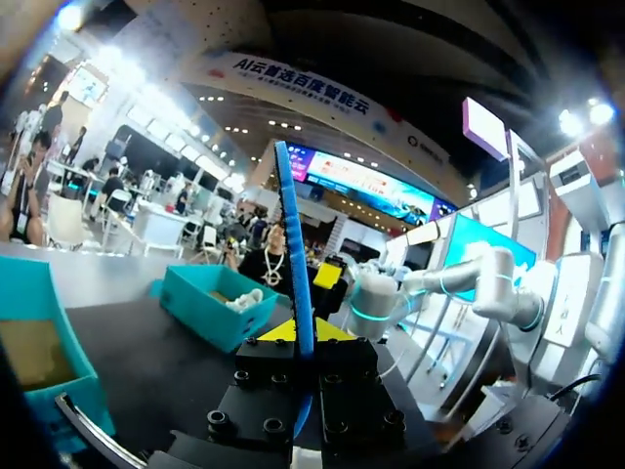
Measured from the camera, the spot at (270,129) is 6.51 m away.
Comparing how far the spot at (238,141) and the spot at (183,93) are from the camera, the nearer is the spot at (183,93).
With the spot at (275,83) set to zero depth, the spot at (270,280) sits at -2.88 m.
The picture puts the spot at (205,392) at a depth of 0.30 m.
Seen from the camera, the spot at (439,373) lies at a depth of 2.19 m.
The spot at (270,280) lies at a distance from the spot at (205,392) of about 1.44 m.
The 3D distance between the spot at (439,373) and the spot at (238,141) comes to 8.89 m.
